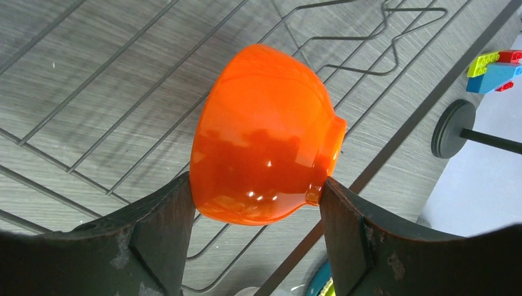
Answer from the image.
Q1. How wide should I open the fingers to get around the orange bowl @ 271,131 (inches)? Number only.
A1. 2.7

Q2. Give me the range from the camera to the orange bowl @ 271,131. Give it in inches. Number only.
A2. 4.7

